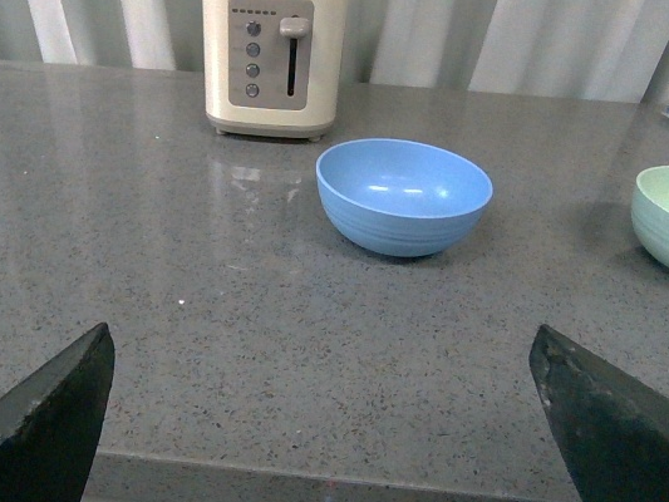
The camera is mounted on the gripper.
**How far past the fingertips, in the pointing direction, is the blue bowl at (406, 196)?**
approximately 0.329 m

**Give me the side offset to the blue bowl at (406, 196), measured from the fingertips.**
0.113 m to the right

